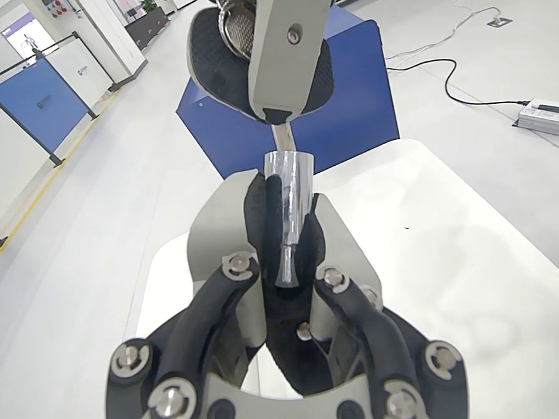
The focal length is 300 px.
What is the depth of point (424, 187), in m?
0.495
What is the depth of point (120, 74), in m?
5.455
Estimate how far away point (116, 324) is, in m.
1.428
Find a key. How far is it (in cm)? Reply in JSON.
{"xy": [283, 136], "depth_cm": 11.7}
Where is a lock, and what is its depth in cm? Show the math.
Location: (290, 181)
Endpoints: (288, 149), (288, 287)
Apparent span = 287 - 149 = 138 px
Physical span ≈ 5.0 cm
Depth = focal length × physical span / apparent span = 300 × 5.0 / 138 = 10.9 cm
